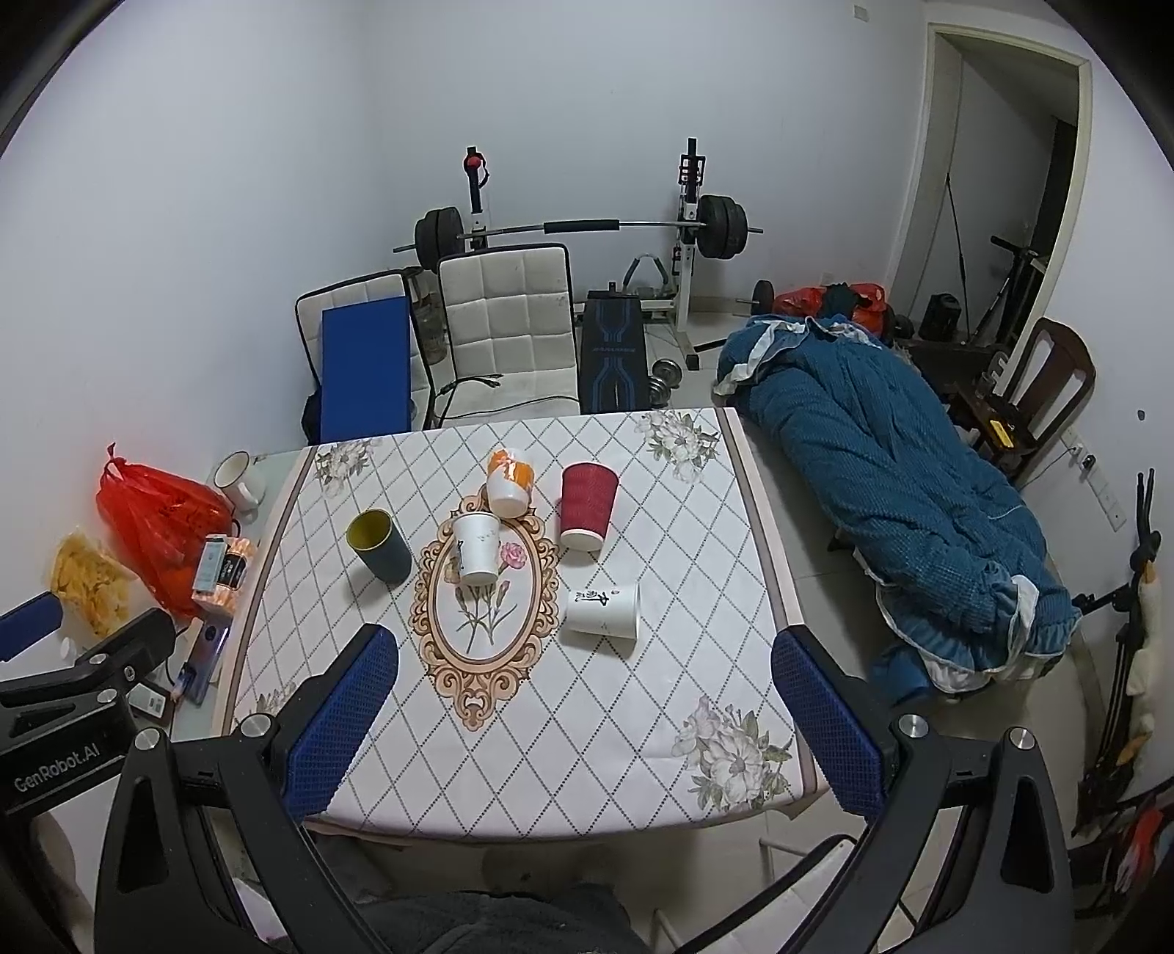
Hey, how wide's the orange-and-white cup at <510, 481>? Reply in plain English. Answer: Edge to edge, the orange-and-white cup at <510, 481> spans 71 mm.
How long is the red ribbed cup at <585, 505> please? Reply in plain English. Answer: End to end, the red ribbed cup at <585, 505> spans about 131 mm.
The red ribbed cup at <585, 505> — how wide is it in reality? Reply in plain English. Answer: The breadth of the red ribbed cup at <585, 505> is about 78 mm.
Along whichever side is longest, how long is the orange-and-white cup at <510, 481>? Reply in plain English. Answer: Based on the photo, the length of the orange-and-white cup at <510, 481> is estimated at 100 mm.
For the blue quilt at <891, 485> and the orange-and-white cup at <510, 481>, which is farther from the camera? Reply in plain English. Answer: Of the blue quilt and the orange-and-white cup at <510, 481>, the more remote from the camera is the blue quilt.
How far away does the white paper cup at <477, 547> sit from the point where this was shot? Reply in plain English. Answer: The estimated depth of the white paper cup at <477, 547> from the camera is 614 mm.
